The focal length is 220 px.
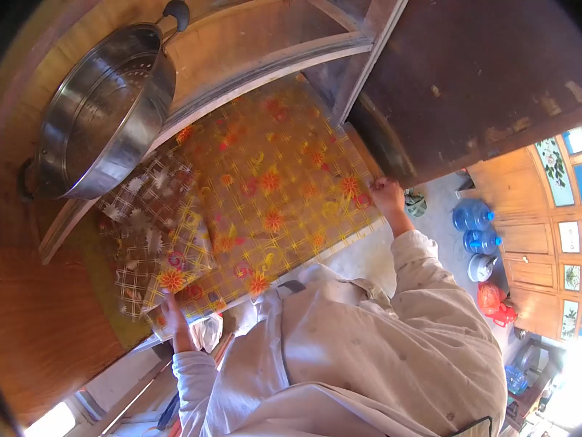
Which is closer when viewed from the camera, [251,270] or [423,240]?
[423,240]

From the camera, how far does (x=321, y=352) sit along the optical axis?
0.191 m

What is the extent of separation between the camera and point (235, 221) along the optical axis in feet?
1.807

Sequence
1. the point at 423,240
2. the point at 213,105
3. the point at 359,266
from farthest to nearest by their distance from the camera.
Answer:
the point at 359,266 > the point at 423,240 > the point at 213,105

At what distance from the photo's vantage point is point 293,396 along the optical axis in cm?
14.7

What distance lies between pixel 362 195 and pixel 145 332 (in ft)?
2.323

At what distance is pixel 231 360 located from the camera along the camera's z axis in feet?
0.841

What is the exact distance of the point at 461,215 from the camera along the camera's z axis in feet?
4.684

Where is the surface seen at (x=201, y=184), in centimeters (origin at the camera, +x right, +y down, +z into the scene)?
(-23.6, -9.1, 55.2)

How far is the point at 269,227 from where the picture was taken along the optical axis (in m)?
0.553

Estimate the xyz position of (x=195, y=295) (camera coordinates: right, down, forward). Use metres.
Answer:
(-0.261, 0.207, 0.543)

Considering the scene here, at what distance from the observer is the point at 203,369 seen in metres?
0.377

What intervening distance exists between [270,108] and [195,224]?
375mm

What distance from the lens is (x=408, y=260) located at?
38.3 cm

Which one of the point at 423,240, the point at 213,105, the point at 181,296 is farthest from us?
the point at 181,296

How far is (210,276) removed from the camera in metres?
0.545

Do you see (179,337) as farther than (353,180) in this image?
No

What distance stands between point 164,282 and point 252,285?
223 mm

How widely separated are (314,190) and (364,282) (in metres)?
0.259

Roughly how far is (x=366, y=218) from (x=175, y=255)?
1.629ft

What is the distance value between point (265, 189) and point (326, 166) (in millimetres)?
169

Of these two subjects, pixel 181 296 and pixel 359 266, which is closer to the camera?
pixel 181 296

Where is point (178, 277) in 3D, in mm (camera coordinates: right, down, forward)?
(-274, 140, 480)
